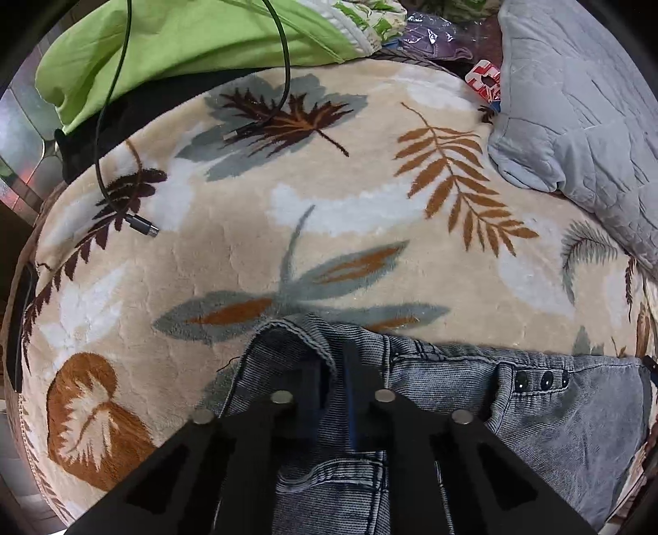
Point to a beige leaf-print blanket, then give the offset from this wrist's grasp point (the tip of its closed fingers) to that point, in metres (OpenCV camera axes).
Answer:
(329, 197), offset (0.001, -0.093, 0.034)

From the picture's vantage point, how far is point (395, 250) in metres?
0.152

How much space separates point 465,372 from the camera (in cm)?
11.9

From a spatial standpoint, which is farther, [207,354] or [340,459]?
[207,354]

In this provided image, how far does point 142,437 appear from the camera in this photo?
0.100 m

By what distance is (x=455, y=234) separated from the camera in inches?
6.31

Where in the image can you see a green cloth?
[185,41]

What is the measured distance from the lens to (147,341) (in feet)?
0.411

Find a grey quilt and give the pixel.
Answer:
[575, 103]

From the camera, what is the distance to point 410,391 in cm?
11.6

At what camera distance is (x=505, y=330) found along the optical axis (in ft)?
0.465

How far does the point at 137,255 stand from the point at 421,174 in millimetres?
223

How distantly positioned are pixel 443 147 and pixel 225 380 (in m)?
0.250

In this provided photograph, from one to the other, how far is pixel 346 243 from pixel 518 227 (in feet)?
0.537

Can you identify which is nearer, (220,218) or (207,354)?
(207,354)

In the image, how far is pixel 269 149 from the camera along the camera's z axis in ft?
0.585

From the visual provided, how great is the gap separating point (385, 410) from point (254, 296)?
0.098 meters

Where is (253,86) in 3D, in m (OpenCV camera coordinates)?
(-0.066, -0.174, 0.166)

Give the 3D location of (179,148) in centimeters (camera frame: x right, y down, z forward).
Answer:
(-12.6, -11.4, 16.4)

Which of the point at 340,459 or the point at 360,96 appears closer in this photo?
the point at 340,459
